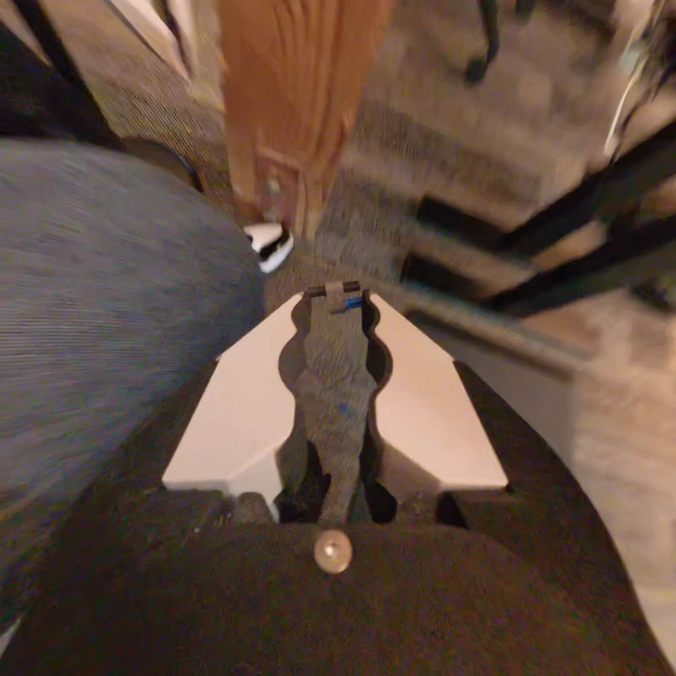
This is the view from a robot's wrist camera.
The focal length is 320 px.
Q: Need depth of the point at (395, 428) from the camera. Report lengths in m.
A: 0.074 m
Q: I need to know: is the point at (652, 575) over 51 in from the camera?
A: no
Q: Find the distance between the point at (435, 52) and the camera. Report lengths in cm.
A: 94.3 cm
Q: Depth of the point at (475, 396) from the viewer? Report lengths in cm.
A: 8.3 cm
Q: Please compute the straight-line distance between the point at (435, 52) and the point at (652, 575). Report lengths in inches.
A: 58.8 in
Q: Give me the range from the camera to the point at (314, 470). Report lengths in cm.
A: 59.6 cm
